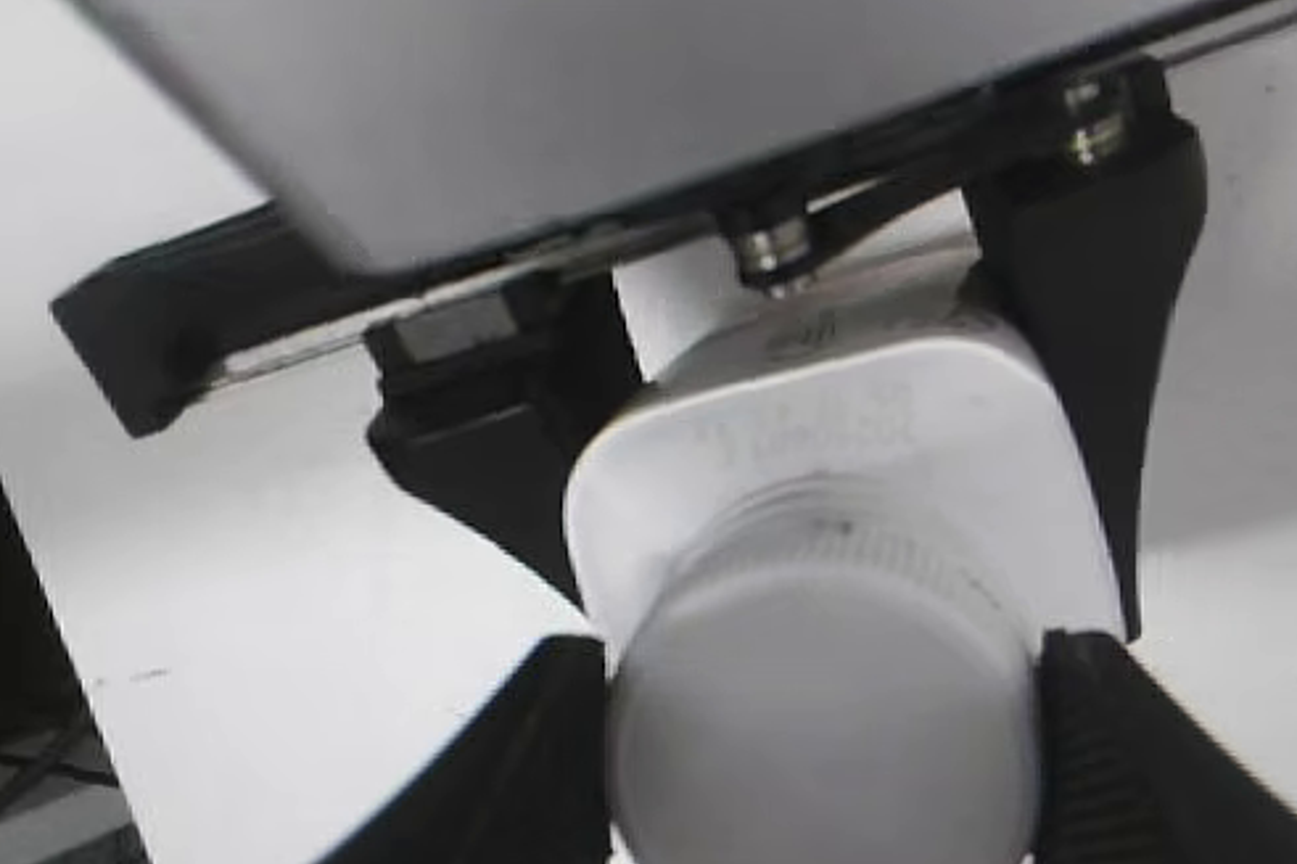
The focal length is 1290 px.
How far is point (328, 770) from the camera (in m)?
0.266
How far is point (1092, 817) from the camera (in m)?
0.100
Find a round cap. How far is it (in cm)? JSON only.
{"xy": [822, 778], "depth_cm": 11.2}
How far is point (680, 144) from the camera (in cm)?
7.2
